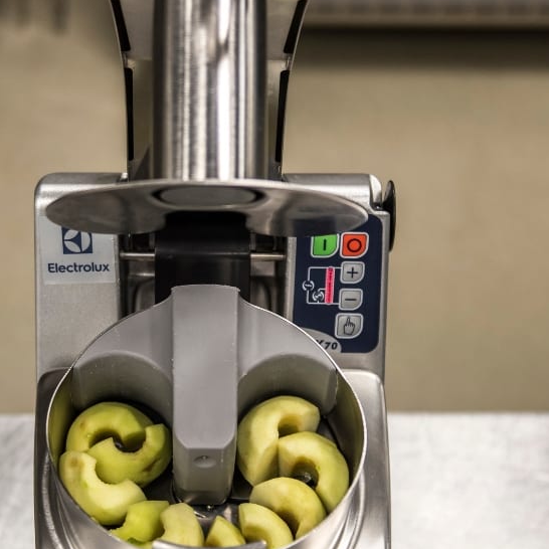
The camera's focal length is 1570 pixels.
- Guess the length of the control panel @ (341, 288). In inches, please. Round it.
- About 3 in
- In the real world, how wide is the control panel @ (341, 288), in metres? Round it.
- About 0.06 m
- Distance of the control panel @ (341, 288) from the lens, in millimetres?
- About 1076 mm
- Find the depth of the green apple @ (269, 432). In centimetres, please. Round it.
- About 98 cm
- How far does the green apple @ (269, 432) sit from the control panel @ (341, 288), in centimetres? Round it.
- About 15 cm
